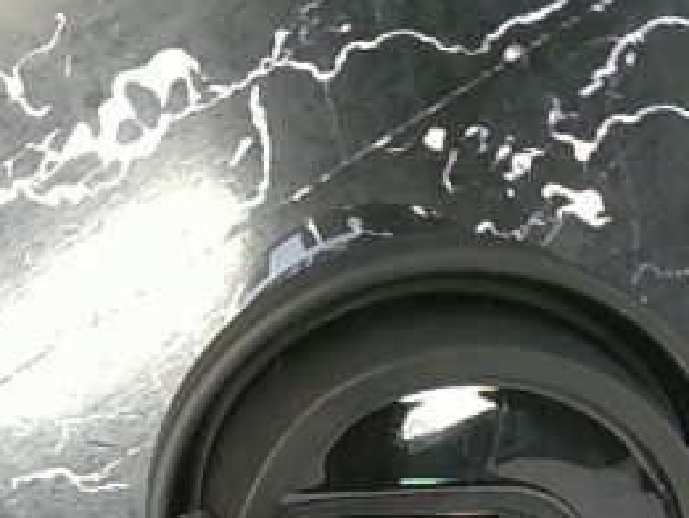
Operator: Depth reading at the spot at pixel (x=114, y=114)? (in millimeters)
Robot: 352
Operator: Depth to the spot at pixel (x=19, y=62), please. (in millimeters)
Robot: 347
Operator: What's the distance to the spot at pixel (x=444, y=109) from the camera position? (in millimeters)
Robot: 356
